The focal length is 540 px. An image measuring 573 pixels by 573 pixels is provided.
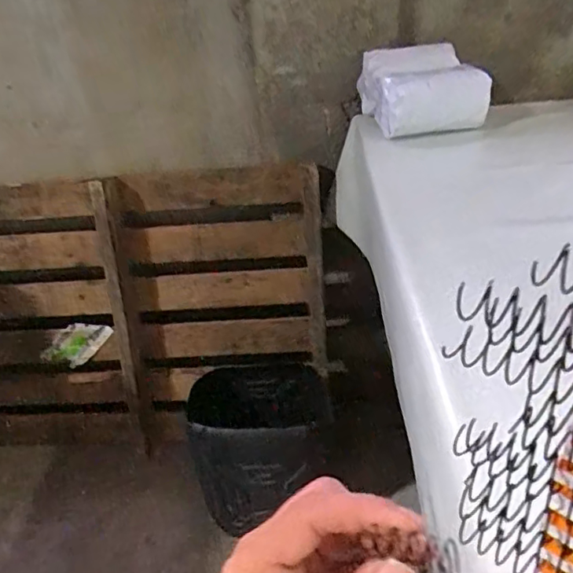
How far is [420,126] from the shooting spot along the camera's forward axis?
977 millimetres

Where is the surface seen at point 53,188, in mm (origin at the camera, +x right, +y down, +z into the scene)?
(-498, -209, 1141)

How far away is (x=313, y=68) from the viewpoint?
43.92 inches

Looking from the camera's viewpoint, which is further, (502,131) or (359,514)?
(502,131)

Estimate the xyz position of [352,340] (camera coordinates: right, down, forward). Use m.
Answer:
(0.174, 0.143, 1.423)

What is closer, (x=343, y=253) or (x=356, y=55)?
(x=356, y=55)

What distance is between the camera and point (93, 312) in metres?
1.287

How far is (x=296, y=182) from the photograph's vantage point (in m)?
1.154

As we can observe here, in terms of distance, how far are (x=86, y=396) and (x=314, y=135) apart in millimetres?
859

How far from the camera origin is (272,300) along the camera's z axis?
1.266m

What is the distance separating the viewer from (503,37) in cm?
112.6

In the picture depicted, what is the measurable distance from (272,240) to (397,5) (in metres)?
0.544

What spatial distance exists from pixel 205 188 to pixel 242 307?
0.990 ft

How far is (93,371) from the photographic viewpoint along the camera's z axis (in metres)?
1.340

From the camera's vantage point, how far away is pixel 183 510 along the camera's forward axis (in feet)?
4.303

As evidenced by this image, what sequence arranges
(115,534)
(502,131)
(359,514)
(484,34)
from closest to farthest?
(359,514) → (502,131) → (484,34) → (115,534)

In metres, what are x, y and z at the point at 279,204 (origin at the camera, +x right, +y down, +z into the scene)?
(-0.016, -0.179, 1.177)

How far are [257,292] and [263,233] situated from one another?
0.154m

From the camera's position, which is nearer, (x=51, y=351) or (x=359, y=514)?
(x=359, y=514)

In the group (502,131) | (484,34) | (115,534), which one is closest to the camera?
(502,131)

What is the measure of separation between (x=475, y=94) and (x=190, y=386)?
0.921 meters

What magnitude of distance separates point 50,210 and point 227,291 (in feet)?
1.408

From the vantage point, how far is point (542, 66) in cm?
119.0
